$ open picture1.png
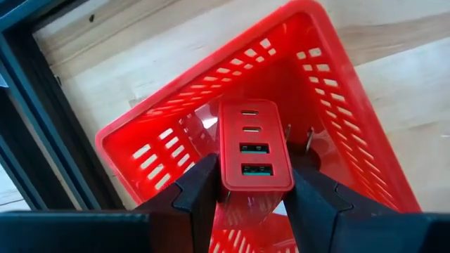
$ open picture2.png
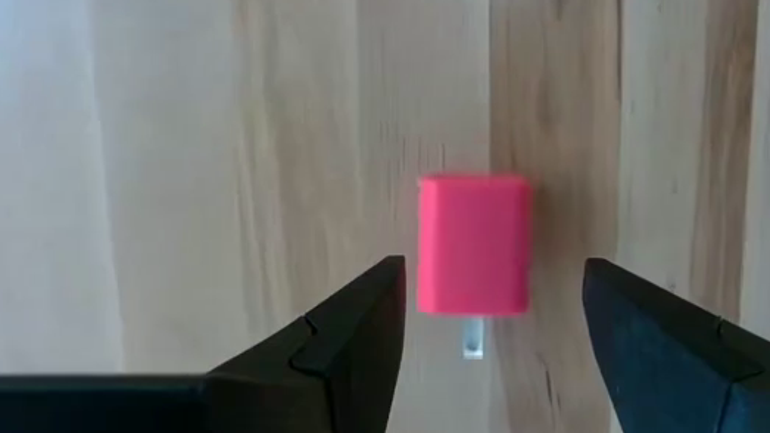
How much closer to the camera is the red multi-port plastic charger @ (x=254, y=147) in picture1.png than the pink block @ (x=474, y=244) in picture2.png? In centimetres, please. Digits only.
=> 4.0
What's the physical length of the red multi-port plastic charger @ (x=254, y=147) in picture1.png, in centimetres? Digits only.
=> 5.9
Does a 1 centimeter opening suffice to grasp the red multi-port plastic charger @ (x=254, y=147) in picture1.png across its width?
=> no
